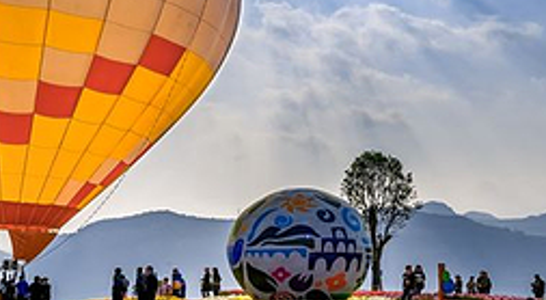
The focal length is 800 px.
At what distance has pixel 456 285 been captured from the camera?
40497mm

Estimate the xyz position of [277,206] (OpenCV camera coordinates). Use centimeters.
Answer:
(16, 202, 2842)

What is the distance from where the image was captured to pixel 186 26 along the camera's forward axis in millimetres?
21934

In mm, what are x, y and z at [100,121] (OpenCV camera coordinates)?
(-4675, -747, 21735)

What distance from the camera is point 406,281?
3115 cm

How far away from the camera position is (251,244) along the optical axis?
2818 centimetres

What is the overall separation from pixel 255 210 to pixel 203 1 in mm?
9248

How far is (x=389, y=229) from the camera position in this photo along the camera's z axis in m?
61.3

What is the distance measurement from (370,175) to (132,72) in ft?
135

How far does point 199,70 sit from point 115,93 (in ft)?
9.88

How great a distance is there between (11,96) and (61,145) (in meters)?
1.99

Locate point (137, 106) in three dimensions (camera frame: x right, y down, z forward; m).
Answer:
(-3.75, -1.18, 22.12)

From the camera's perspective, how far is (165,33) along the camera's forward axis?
70.4 ft

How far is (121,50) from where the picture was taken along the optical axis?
2088 cm

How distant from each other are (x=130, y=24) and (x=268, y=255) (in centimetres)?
1042

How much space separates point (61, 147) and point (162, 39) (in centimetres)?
401

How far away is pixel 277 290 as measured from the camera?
2773 cm

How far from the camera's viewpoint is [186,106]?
24.4m
